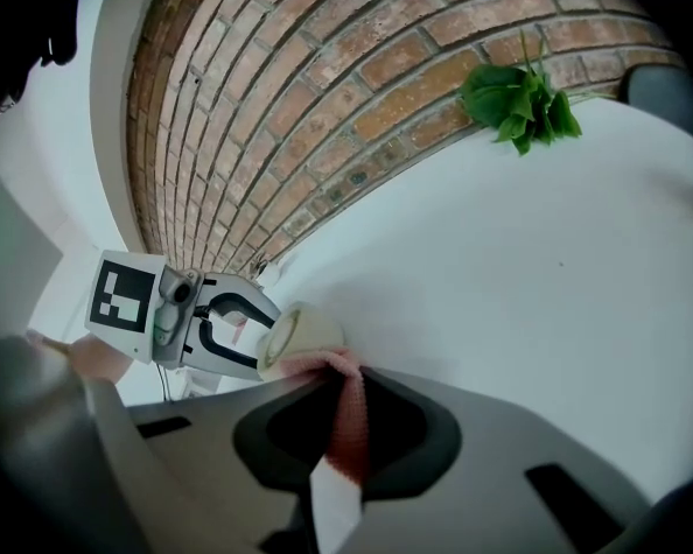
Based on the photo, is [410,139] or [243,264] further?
[243,264]

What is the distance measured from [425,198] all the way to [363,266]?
0.358ft

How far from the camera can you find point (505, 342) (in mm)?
64

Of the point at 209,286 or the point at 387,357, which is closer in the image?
the point at 387,357

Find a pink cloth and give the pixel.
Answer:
(347,415)

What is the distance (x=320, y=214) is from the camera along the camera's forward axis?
1.306ft

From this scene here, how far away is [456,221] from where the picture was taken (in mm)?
133

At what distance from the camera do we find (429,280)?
121 mm

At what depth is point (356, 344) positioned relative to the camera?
136 millimetres

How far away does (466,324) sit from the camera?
85mm

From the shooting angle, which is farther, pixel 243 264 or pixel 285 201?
pixel 243 264

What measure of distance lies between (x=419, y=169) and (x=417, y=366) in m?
0.281

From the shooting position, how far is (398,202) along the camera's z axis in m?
0.227

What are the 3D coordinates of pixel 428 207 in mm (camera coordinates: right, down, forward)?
(88, -76, 173)

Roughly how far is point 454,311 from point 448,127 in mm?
293

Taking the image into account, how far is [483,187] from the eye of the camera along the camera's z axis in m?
0.129

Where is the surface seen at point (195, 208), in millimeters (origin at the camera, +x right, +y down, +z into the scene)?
(-498, -228, 459)

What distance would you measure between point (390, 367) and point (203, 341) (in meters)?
0.174
